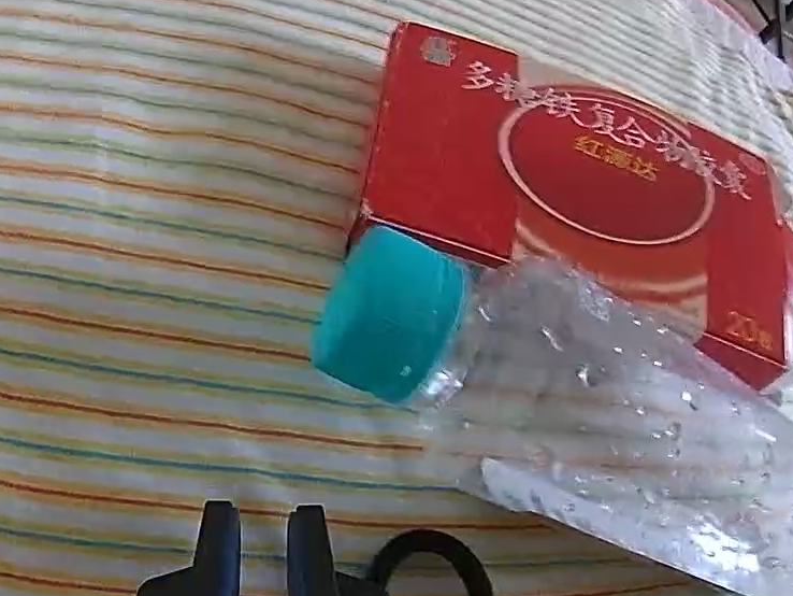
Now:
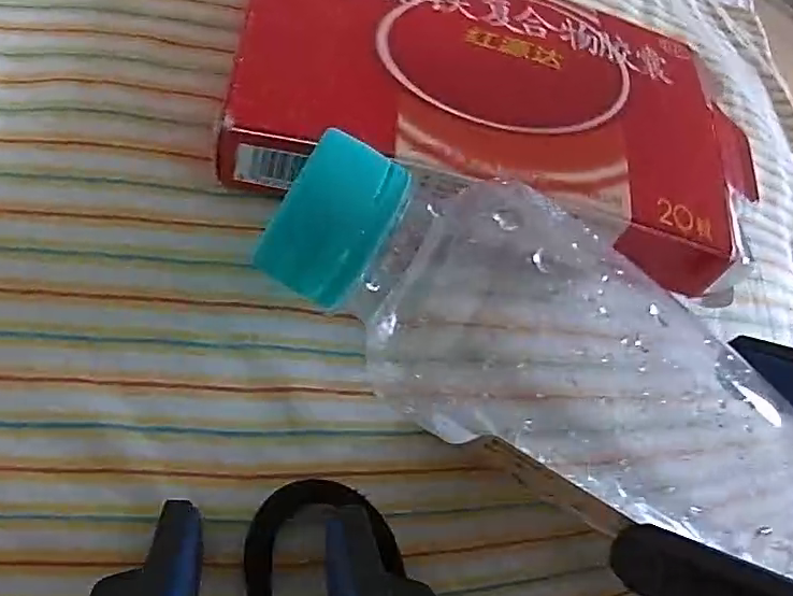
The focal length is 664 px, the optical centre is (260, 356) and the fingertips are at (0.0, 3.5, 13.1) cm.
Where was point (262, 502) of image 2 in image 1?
[380, 548]
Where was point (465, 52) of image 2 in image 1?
[574, 159]
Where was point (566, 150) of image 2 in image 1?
[657, 261]
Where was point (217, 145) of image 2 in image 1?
[353, 224]
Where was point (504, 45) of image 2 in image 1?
[608, 155]
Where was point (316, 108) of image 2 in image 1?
[440, 202]
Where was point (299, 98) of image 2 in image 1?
[426, 191]
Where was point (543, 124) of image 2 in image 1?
[638, 235]
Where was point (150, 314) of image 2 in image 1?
[290, 369]
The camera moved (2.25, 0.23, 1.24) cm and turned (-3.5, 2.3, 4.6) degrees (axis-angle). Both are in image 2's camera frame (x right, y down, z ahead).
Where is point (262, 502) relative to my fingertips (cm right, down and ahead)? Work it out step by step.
In image 1: (380, 548)
Lens distortion: small
With the camera's turn undone = (380, 548) rotated by (3.5, -2.3, -4.6) degrees = (364, 495)
Parallax in x = 364 − 262 = 102 px
Pixels from centre = 364 − 260 = 104 px
Depth = (focal length × move right − pixels from centre × move ahead) / parallax = (664 × 2.25 − 104 × 1.24) / 102 = (1494 − 128.96) / 102 = 1365.04 / 102 = 13.4 cm
Right of the camera = (x − centre x) × depth / focal length = (262 − 260) × 13.4 / 664 = 0.0 cm
Down from the camera = (y − centre y) × depth / focal length = (502 − 356) × 13.4 / 664 = 2.9 cm
From the fingertips = (right, down, depth) − fingertips = (0.0, 2.9, 13.4) − (0.0, 3.5, 13.1) = (0.0, -0.6, 0.3) cm
Between the fingers? yes
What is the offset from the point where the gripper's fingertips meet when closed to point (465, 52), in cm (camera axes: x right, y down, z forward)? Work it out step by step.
In image 1: (574, 159)
Lens distortion: too large to triangulate
Depth ≈ 14.2 cm
Right of the camera ≈ 4.9 cm
Down from the camera ≈ -7.3 cm
From the fingertips = (right, down, depth) − fingertips = (4.9, -7.3, 14.2) − (0.0, 3.5, 13.1) = (4.9, -10.8, 1.1) cm
Between the fingers? no
